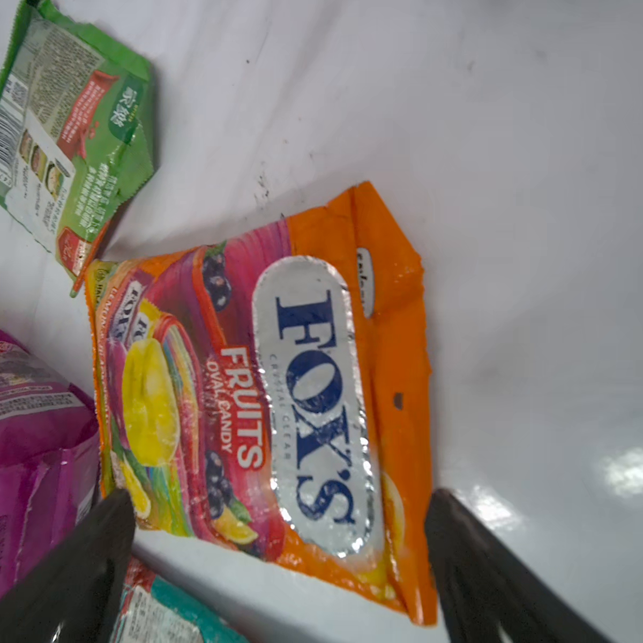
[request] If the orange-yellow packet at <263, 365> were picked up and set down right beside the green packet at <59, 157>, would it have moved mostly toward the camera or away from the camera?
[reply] away from the camera
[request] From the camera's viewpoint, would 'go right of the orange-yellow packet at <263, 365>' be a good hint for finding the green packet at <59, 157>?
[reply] no
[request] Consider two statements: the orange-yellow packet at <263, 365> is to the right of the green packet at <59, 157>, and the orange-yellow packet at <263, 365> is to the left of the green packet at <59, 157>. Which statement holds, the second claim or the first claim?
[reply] the first claim
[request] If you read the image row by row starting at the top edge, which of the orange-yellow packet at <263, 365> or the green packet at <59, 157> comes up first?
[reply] the green packet
